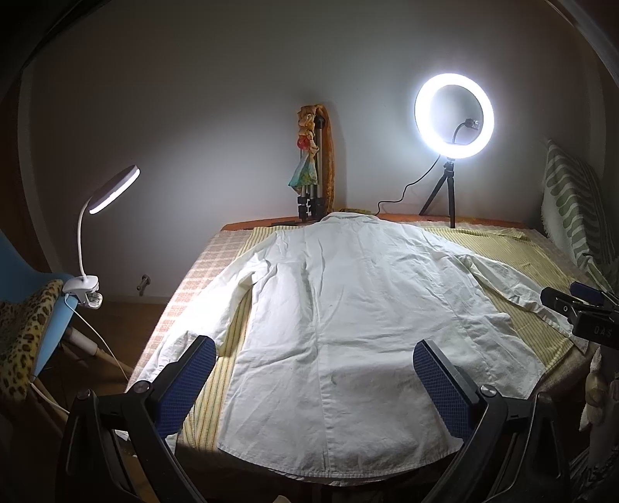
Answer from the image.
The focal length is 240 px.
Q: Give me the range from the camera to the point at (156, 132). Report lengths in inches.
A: around 21.7 inches
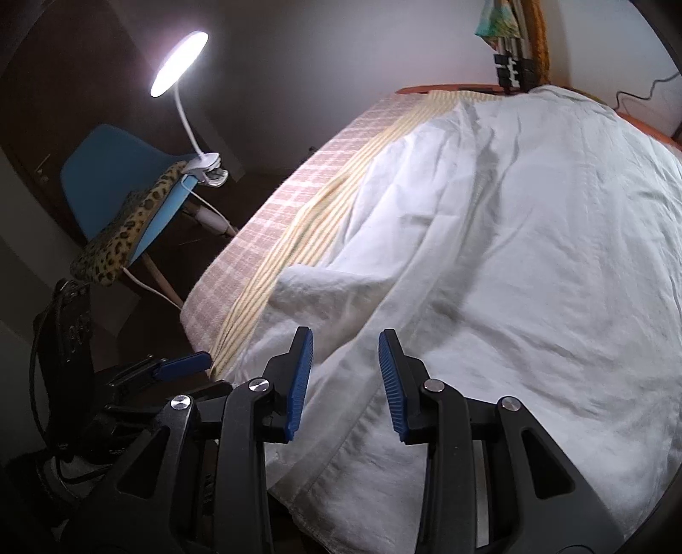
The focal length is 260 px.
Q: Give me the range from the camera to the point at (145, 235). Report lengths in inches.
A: around 17.1 inches
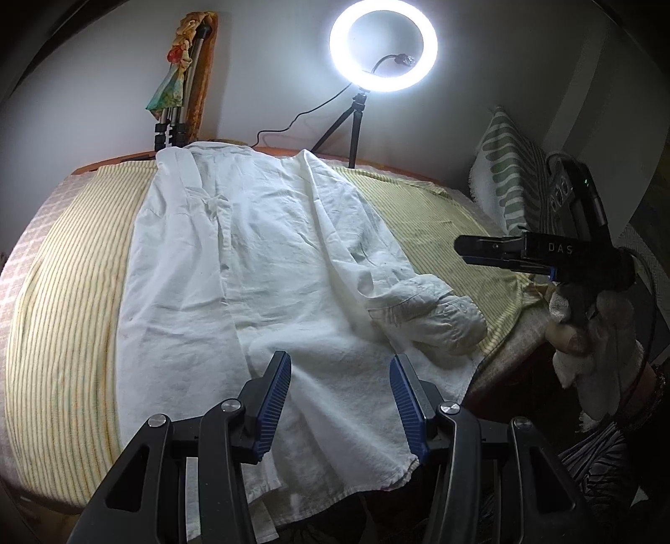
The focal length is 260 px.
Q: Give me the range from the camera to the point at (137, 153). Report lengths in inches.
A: around 15.3 inches
